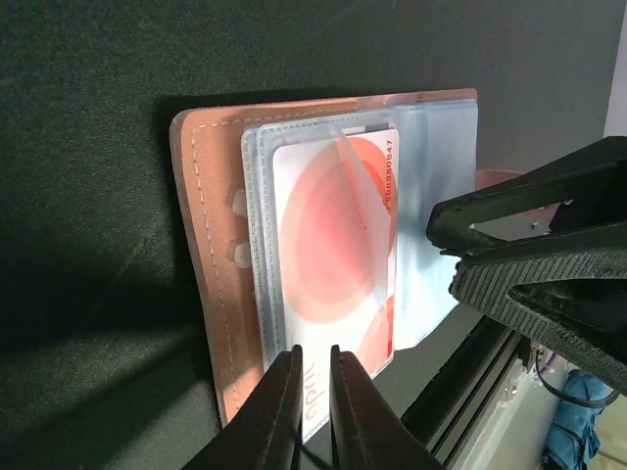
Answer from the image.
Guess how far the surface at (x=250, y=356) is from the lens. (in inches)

About 3.9 in.

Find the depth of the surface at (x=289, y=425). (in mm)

About 71 mm.

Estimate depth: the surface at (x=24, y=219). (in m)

About 0.064 m.

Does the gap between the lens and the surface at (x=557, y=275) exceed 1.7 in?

Yes.

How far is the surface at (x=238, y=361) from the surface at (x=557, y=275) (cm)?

About 8.9 cm.

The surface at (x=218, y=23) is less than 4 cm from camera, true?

No.

